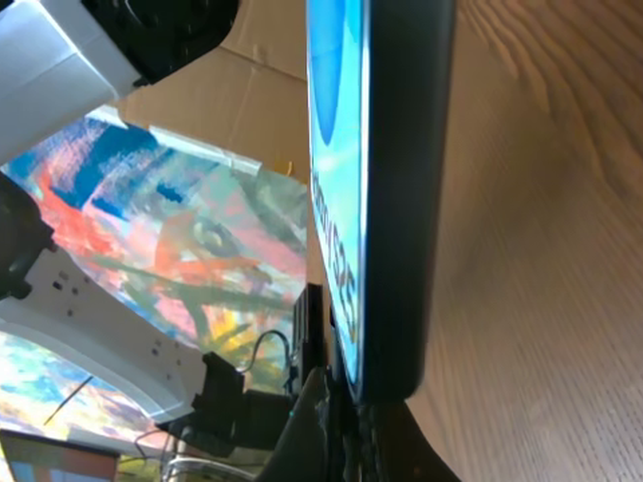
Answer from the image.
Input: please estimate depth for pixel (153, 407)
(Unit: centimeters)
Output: Maybe 41.8 centimeters.
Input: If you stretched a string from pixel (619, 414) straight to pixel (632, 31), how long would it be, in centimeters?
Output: Approximately 21.3 centimeters.
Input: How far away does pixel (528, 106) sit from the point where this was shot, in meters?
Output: 0.314 meters, roughly.
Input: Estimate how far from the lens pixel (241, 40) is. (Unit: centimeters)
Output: Its depth is about 76.2 centimeters.
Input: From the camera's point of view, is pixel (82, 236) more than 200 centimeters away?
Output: no
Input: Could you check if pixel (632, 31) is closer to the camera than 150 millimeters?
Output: no
